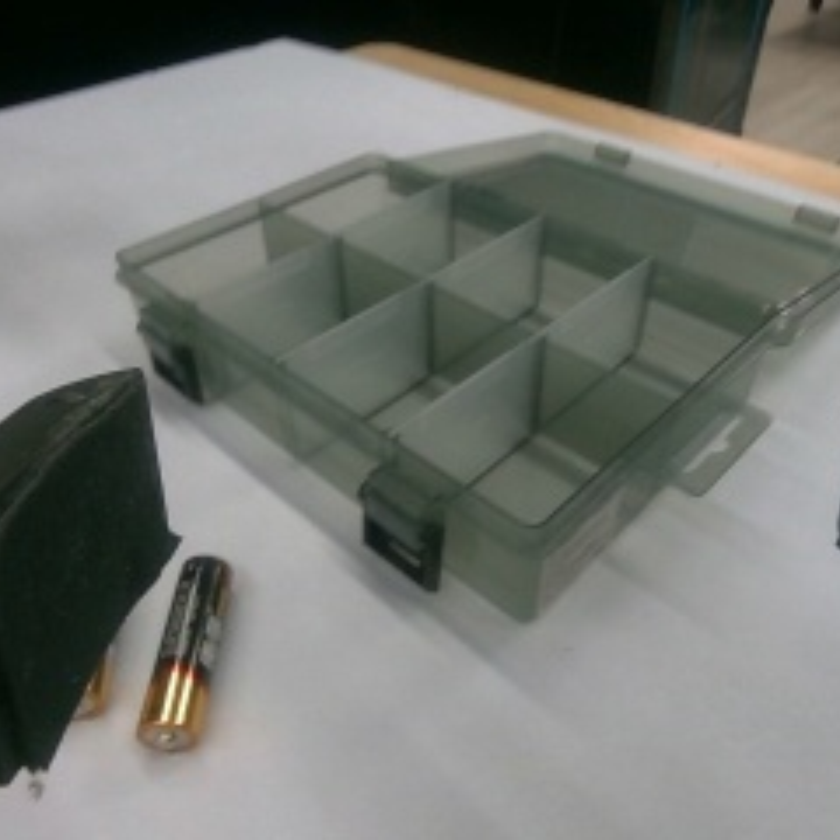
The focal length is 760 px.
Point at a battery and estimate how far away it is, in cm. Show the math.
Position in the image: (176, 698)
Edges: (163, 751), (212, 557)
Size in the image = √((212 - 163)² + (751 - 557)²) = 200 px
Actual size ≈ 5.0 cm
Distance from the camera = focal length · actual size / size in the image = 760 · 5.0 / 200 = 19.0 cm
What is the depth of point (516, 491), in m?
0.24
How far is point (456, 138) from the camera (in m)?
0.47
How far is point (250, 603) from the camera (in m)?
0.21
